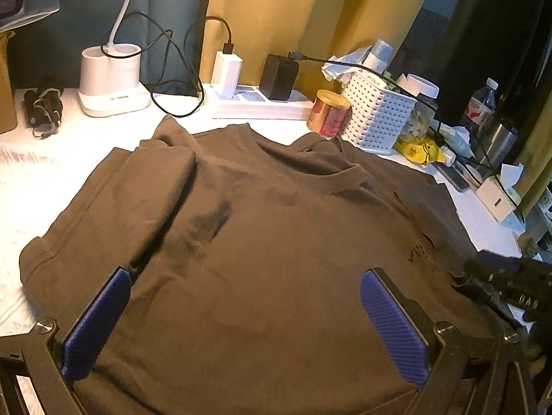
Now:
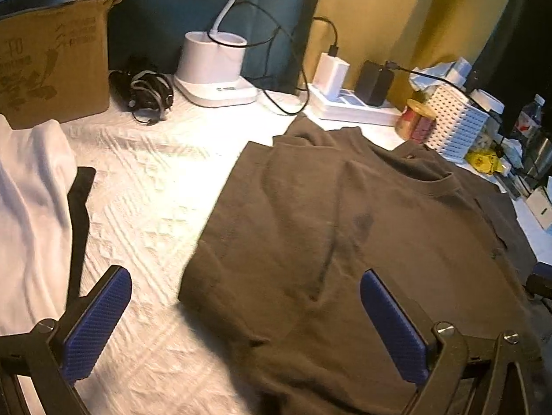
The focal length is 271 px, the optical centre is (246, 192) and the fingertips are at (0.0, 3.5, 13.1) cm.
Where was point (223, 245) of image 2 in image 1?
[60, 244]
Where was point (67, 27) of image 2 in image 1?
out of view
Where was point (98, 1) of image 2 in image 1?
out of view
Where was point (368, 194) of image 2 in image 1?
[220, 193]
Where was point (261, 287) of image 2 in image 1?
[80, 285]
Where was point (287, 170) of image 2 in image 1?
[132, 173]
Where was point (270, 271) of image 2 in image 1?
[88, 266]
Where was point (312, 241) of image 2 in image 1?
[129, 239]
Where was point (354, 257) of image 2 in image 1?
[187, 257]
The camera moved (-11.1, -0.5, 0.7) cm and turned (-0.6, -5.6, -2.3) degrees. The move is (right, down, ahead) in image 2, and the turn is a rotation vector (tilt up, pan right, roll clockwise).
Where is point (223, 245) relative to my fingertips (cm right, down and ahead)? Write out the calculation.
Same point in image 1: (60, 244)
Lens distortion: too large to triangulate
Depth by eye ≈ 17.8 cm
Right of the camera = (x - centre x) * depth / focal length = (223 - 246) * 17.8 / 271 = -1.5 cm
Down from the camera = (y - centre y) * depth / focal length = (245 - 192) * 17.8 / 271 = 3.5 cm
From the fingertips = (right, down, depth) - fingertips = (-1.5, 3.5, 17.8) - (0.0, 3.5, 13.1) = (-1.5, 0.0, 4.7) cm
Between the fingers? no
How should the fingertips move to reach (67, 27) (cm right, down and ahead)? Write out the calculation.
Same point in image 1: out of view, so can't triangulate
Depth by eye ≈ 16.4 cm
Right of the camera ≈ -15.7 cm
Down from the camera ≈ -14.3 cm
From the fingertips = (right, down, depth) - fingertips = (-15.7, -14.3, 16.4) - (0.0, 3.5, 13.1) = (-15.7, -17.8, 3.3) cm
Between the fingers? no
